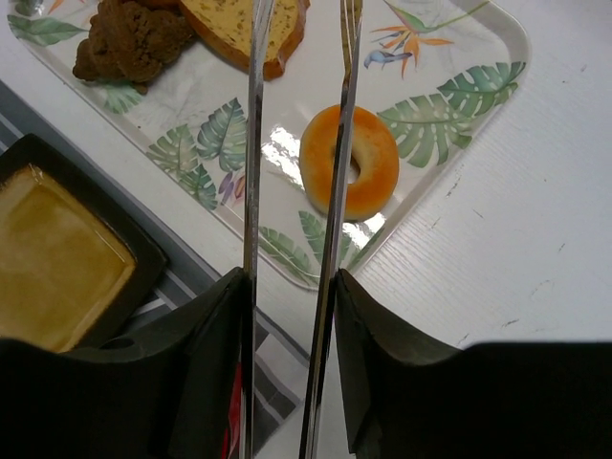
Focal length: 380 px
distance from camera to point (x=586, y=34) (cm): 34
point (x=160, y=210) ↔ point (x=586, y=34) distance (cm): 43
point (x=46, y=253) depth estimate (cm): 35
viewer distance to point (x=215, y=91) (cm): 36
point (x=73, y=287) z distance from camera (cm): 35
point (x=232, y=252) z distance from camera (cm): 35
